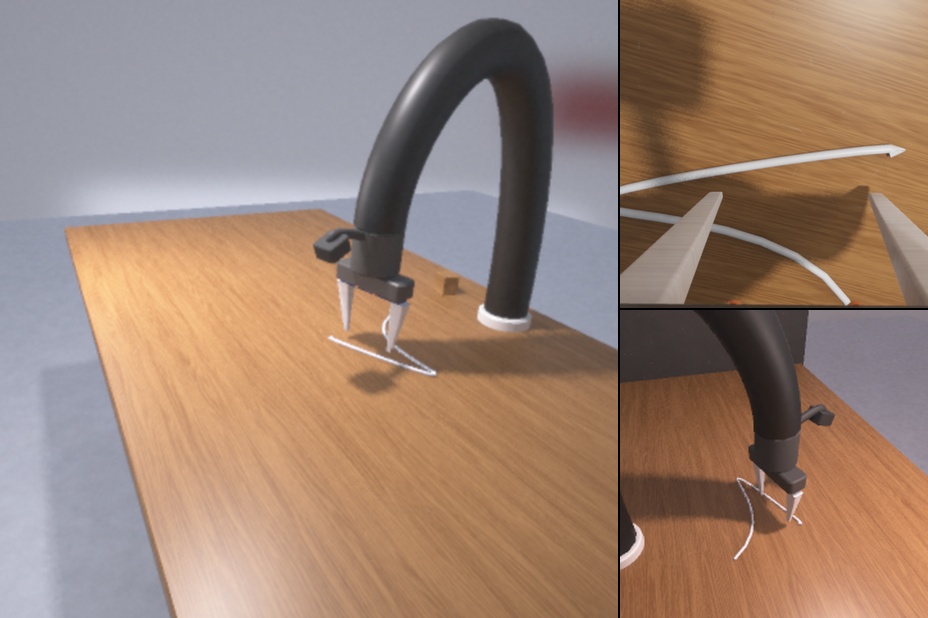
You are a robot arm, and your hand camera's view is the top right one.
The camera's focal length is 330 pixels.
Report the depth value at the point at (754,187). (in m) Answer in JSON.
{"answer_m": 0.195}
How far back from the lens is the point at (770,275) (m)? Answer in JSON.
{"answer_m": 0.220}
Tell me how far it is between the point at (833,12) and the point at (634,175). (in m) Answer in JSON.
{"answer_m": 0.140}
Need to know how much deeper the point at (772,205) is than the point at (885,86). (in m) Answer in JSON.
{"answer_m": 0.031}
